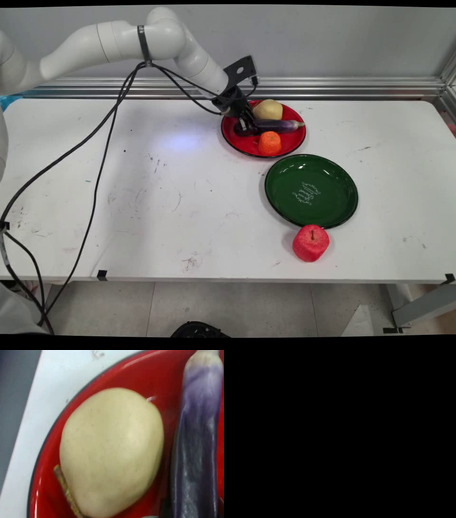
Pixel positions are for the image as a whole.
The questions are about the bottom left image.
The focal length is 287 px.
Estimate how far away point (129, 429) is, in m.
0.186
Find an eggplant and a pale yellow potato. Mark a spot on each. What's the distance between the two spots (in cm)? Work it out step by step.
Eggplant: pixel (196, 442), depth ≈ 16.9 cm
Pale yellow potato: pixel (112, 451), depth ≈ 18.3 cm
Offset in the image plane ≈ 5.1 cm
Depth offset = 18.3 - 16.9 = 1.4 cm
Distance = √(offset in the image plane² + depth offset²) = √(5.1² + 1.4²) = 5.3 cm
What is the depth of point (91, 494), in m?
0.187
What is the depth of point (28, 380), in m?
0.289
